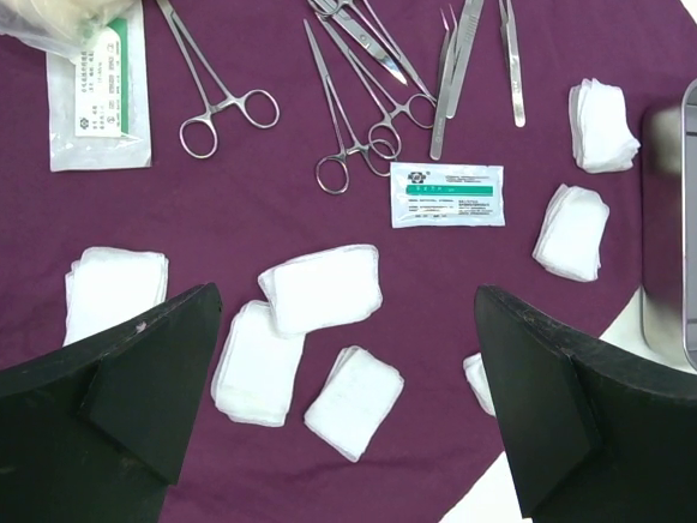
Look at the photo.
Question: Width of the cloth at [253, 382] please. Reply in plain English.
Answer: Probably around 5.1 cm.

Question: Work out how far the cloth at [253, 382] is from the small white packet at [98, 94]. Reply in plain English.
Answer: Approximately 21.2 cm.

